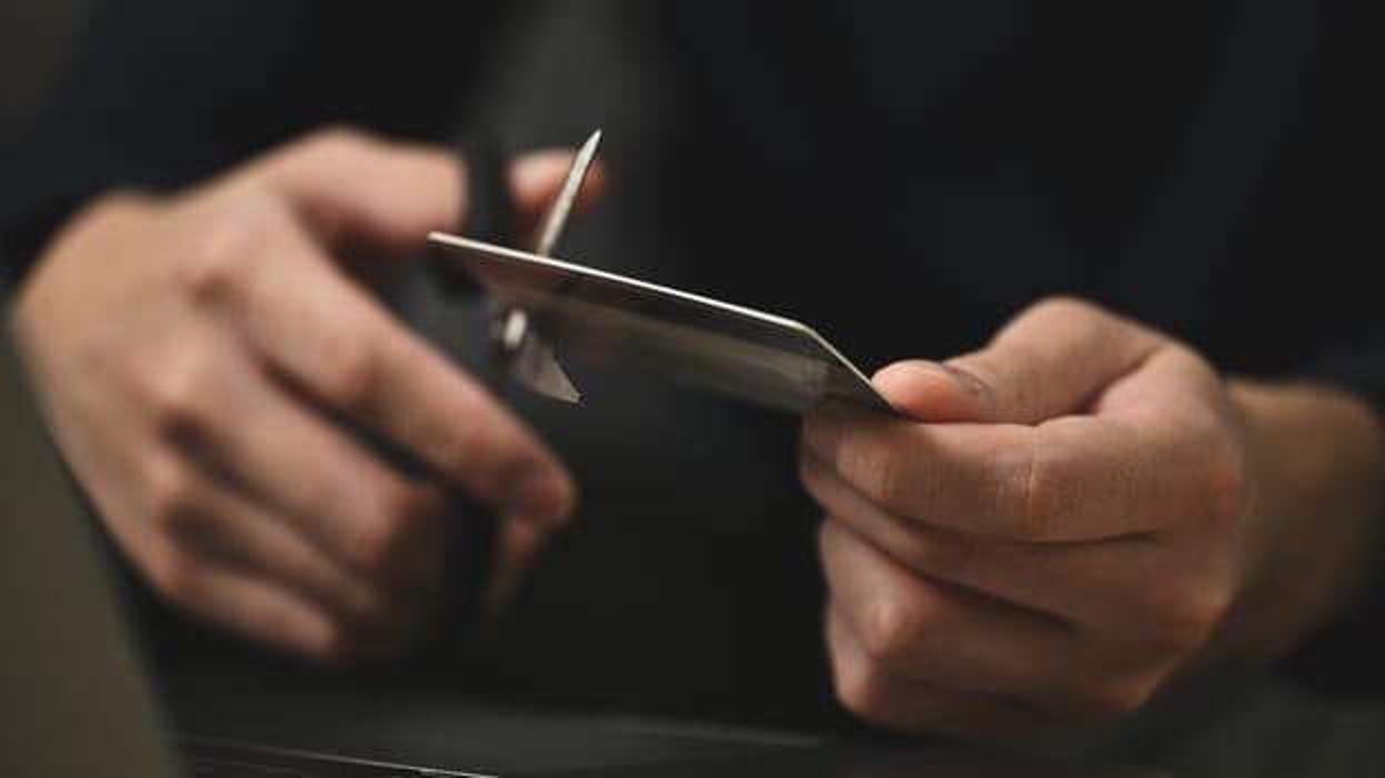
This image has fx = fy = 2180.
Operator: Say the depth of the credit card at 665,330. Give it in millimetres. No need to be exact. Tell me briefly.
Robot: 354 millimetres, roughly.
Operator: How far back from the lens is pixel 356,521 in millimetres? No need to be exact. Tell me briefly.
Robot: Looks like 490 millimetres.
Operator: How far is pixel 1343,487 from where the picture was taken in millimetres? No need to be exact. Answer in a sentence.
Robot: Its depth is about 480 millimetres.
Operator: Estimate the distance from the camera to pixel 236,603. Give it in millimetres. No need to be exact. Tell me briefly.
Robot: 513 millimetres.
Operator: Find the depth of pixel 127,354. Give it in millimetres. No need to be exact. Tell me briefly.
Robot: Somewhere near 518 millimetres.
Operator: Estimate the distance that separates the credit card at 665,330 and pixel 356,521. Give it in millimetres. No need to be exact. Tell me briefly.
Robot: Best guess: 159 millimetres.
